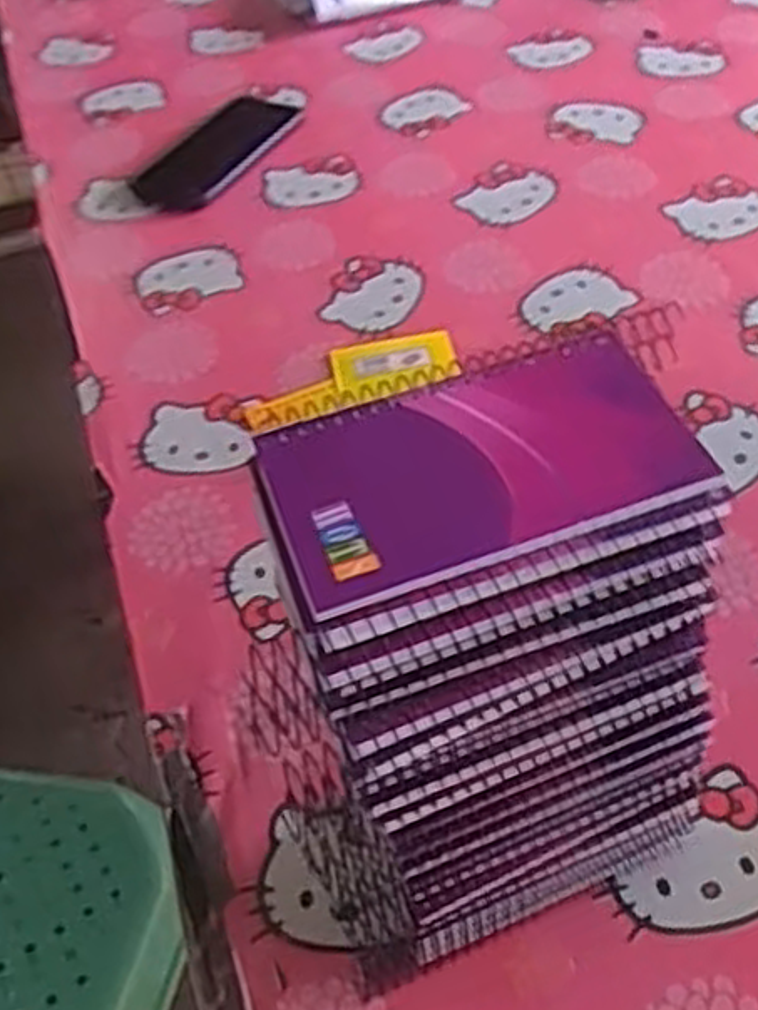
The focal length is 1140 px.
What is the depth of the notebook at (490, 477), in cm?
35.9
